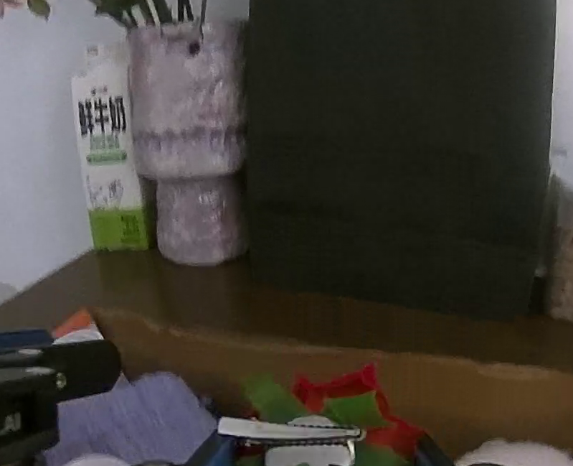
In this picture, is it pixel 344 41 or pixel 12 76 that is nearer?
pixel 344 41

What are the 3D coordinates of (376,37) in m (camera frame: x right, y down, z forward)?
(0.067, -0.153, 0.393)

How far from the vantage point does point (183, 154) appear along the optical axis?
48.8 centimetres

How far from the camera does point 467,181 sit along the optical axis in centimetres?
39.0

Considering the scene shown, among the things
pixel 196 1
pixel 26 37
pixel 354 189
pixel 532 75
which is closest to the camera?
pixel 532 75

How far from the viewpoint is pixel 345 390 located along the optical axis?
0.143m

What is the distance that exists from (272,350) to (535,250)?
23.2 centimetres

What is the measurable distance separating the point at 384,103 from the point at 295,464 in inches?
13.09

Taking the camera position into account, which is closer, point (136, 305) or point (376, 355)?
point (376, 355)

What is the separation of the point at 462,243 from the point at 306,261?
140 mm

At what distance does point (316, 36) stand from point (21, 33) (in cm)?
52.2

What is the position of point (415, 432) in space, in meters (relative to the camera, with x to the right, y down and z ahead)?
(0.033, 0.051, 0.128)

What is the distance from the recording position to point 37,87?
70.8 centimetres

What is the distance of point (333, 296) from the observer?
46.9 centimetres

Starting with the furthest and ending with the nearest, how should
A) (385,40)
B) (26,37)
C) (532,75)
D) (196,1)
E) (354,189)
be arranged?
(26,37)
(196,1)
(354,189)
(385,40)
(532,75)

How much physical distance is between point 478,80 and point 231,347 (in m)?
0.257

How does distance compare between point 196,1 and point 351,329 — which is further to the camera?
point 196,1

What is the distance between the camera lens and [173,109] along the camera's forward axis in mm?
474

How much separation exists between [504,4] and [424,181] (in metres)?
0.152

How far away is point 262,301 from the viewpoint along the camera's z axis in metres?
0.467

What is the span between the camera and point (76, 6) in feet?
2.083

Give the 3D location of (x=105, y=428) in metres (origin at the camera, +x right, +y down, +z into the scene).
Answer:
(-0.090, 0.092, 0.238)

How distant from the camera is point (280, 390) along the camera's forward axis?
0.144 meters
